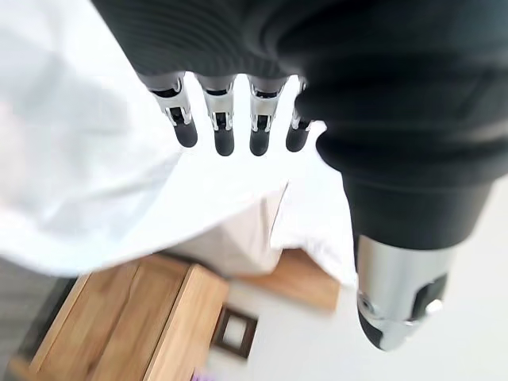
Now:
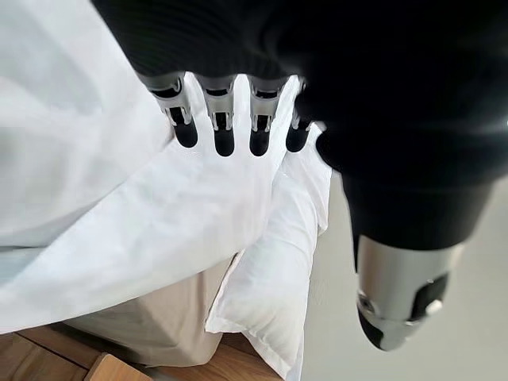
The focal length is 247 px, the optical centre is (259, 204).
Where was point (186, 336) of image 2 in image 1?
[255, 251]
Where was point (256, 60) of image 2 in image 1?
on the gripper
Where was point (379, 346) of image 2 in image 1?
on the gripper
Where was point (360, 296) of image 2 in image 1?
on the gripper
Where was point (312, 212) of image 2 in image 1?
hidden
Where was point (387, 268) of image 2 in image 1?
on the gripper
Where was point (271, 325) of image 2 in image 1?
[327, 240]
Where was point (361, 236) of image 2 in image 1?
on the gripper
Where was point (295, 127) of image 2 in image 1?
on the gripper
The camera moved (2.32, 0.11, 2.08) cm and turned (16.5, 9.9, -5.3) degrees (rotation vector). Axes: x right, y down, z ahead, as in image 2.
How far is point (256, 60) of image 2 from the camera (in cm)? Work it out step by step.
Match in image 1: it moves with the camera, so can't triangulate
Depth ≈ 6.9 cm
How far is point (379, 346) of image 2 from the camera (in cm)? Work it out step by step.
Match in image 1: it moves with the camera, so can't triangulate
Depth ≈ 8.6 cm
